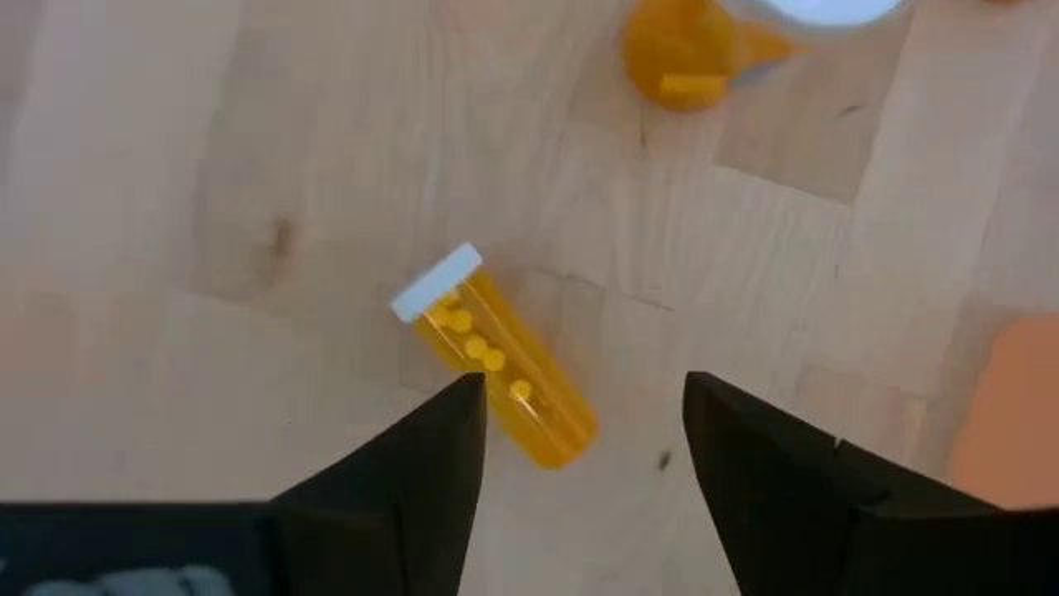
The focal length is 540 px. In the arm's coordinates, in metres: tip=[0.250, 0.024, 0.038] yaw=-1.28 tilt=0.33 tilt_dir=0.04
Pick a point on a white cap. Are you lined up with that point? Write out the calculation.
White cap: pixel (457, 265)
Spot straight below the gripper: (555, 359)
Offset right in the image ≈ -0.027 m
Offset up in the image ≈ 0.026 m
Image right, in the arm's axes = (cos(yaw), sin(yaw)) = (cos(-1.28), sin(-1.28)) = (0.287, -0.958)
Image up, in the arm's axes = (-sin(yaw), cos(yaw)) = (0.958, 0.287)
Move = offset right × image right + offset up × image up = -0.027 × (0.287, -0.958) + 0.026 × (0.958, 0.287) = (0.017, 0.033) m
Goal = tip + move = (0.250, 0.024) + (0.017, 0.033) = (0.267, 0.057) m
Length of the move = √(0.017² + 0.033²) = 0.037 m
Lined up (within 0.02 m)? 0.037 ≥ 0.02, so no
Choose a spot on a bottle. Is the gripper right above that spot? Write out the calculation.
Bottle: pixel (454, 305)
Spot straight below the gripper: (555, 359)
Offset right in the image ≈ -0.028 m
Offset up in the image ≈ 0.016 m
Image right, in the arm's axes = (cos(yaw), sin(yaw)) = (cos(-1.28), sin(-1.28)) = (0.287, -0.958)
Image up, in the arm's axes = (-sin(yaw), cos(yaw)) = (0.958, 0.287)
Move = offset right × image right + offset up × image up = -0.028 × (0.287, -0.958) + 0.016 × (0.958, 0.287) = (0.007, 0.031) m
Goal = tip + move = (0.250, 0.024) + (0.007, 0.031) = (0.257, 0.055) m
Length of the move = √(0.007² + 0.031²) = 0.032 m
Lined up (within 0.02 m)? 0.032 ≥ 0.02, so no
